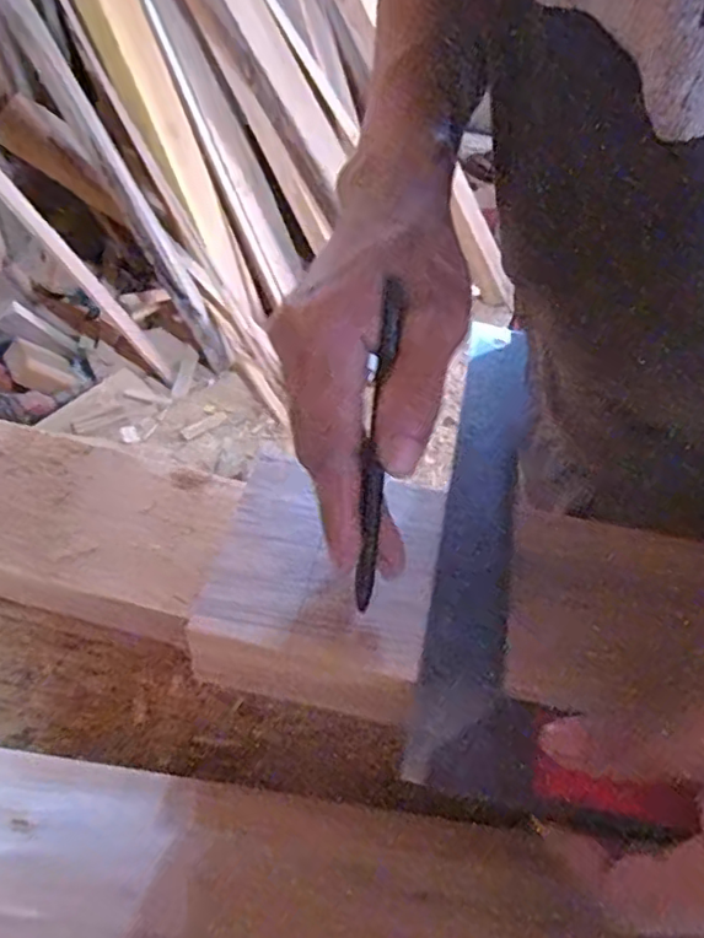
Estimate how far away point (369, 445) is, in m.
0.292
